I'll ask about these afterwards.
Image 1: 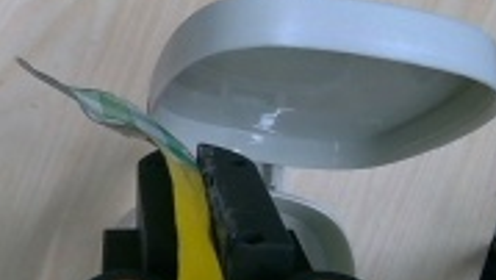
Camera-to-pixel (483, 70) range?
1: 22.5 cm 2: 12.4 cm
2
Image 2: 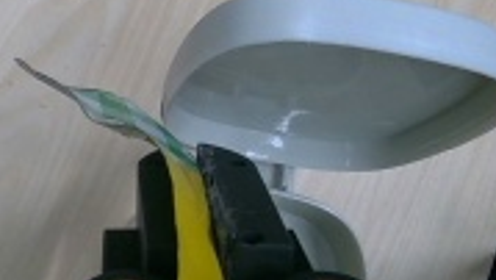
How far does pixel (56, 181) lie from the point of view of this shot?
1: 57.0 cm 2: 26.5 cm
2
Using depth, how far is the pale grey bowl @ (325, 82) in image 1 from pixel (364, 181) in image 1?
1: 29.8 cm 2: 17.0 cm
2
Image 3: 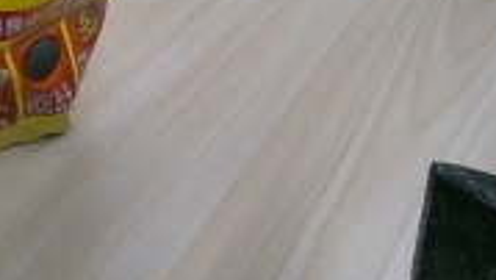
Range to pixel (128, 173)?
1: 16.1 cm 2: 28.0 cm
1
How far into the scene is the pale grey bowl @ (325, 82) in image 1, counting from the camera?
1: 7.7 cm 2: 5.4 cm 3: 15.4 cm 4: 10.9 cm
3
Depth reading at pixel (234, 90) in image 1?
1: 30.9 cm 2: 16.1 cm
2
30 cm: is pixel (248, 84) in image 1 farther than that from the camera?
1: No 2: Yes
1
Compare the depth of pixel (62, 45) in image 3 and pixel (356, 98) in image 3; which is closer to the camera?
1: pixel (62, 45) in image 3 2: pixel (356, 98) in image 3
1
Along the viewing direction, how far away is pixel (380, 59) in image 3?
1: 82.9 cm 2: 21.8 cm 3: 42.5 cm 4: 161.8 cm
2
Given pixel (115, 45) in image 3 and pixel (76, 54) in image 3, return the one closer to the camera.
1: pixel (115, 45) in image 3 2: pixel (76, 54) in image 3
2
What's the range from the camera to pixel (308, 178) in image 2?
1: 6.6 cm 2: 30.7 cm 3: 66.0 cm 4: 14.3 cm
2
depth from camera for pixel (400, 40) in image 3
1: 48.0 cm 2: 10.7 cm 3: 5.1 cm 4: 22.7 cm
4
